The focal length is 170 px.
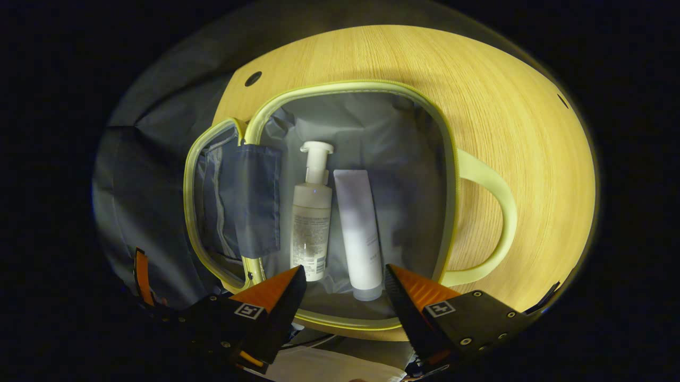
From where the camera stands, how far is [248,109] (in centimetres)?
27.0

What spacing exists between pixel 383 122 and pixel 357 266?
181 millimetres

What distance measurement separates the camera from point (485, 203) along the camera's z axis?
151mm

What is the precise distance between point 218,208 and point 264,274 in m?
0.163

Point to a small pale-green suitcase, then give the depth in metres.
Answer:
[449,175], 0.111 metres

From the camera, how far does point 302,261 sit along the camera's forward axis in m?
0.186

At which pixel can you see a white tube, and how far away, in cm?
(360, 228), 17.5 cm

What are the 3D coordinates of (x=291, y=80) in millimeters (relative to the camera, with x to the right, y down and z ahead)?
(-89, -238, 235)

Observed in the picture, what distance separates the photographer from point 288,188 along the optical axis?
8.60 inches

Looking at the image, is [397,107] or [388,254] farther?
[388,254]

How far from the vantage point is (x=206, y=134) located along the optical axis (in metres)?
0.212

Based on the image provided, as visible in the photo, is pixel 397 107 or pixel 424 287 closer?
pixel 424 287

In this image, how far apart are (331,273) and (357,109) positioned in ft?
0.772

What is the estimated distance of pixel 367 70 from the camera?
19.2 centimetres

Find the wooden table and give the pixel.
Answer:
(520, 128)

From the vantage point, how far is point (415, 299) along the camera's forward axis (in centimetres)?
7.9

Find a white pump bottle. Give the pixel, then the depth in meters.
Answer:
[312,212], 0.181 meters

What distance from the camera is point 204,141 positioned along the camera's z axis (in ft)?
0.734

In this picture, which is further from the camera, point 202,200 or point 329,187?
point 202,200

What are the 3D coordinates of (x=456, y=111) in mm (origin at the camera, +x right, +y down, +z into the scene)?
(149, -123, 158)

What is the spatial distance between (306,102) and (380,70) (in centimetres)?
13.4
